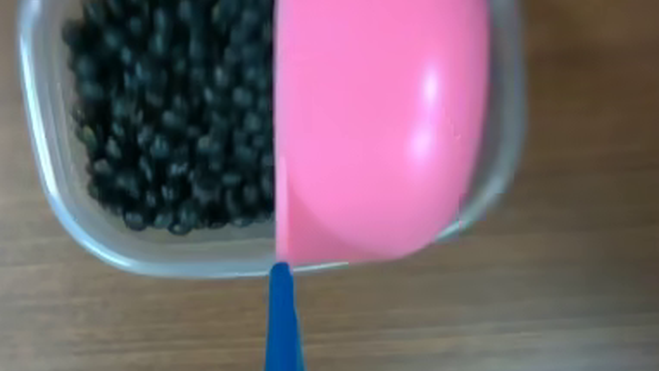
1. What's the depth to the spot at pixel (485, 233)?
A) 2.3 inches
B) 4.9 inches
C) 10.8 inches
C
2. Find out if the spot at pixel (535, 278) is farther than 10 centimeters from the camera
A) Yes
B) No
A
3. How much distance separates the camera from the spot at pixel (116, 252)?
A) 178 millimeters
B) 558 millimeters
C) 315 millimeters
A
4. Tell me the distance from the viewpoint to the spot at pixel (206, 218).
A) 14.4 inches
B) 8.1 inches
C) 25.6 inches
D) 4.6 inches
B
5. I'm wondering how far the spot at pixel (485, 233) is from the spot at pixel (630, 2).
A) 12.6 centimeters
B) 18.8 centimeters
A
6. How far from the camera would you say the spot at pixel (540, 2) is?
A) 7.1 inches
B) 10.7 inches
B
